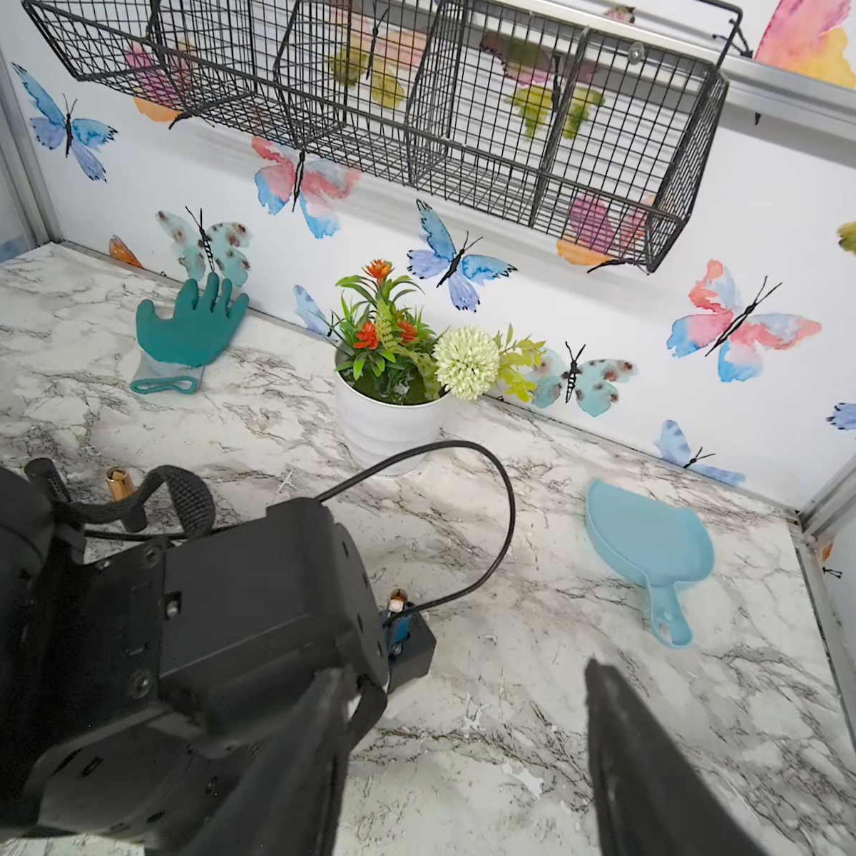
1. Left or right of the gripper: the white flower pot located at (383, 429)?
Left
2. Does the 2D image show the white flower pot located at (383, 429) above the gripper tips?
Yes
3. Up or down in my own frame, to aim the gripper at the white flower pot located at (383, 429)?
Down
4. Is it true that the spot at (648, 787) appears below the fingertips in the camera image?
Yes
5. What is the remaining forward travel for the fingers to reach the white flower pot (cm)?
35.1 cm
